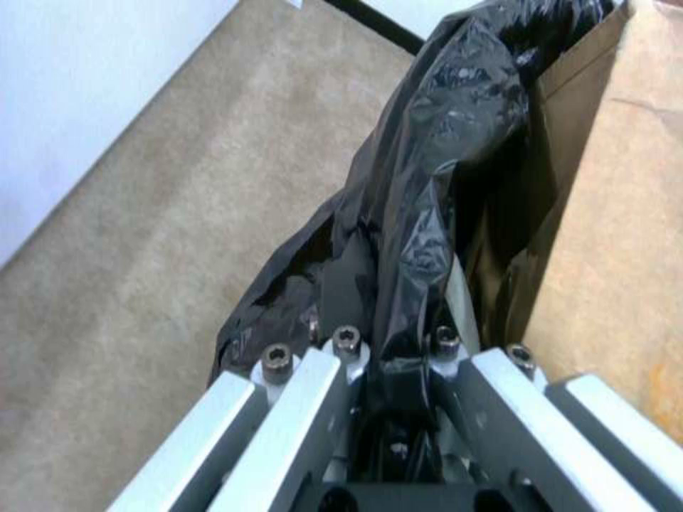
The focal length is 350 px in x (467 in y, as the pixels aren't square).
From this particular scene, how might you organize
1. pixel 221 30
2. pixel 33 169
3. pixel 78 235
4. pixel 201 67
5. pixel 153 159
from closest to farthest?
pixel 33 169
pixel 78 235
pixel 153 159
pixel 201 67
pixel 221 30

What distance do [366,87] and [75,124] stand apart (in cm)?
72.4

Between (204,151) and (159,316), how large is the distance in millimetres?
285

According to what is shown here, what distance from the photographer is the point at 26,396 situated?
440 mm

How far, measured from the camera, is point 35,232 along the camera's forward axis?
52.6 cm

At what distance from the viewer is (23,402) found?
437 millimetres

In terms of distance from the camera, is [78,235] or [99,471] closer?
[99,471]

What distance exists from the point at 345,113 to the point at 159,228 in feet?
1.718

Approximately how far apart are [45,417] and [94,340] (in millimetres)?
87

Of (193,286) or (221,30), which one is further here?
(221,30)

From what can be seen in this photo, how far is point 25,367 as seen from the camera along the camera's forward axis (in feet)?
1.487

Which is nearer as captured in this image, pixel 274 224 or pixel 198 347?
pixel 198 347

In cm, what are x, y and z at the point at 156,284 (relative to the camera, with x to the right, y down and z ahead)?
(-30.0, 3.6, 55.9)

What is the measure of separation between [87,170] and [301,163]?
0.399 meters

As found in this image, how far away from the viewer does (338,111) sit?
0.925 meters

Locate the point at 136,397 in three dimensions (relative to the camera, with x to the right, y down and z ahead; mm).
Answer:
(-287, 149, 480)

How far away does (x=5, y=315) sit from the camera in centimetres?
47.0

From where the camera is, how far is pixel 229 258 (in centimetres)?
62.4

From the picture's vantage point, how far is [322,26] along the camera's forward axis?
3.572 ft

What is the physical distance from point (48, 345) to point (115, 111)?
1.020ft

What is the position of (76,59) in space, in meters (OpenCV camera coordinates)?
(-0.375, -0.206, 0.486)

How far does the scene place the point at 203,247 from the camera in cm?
61.6

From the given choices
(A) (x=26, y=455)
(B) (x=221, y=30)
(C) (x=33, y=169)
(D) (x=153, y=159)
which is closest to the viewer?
(A) (x=26, y=455)
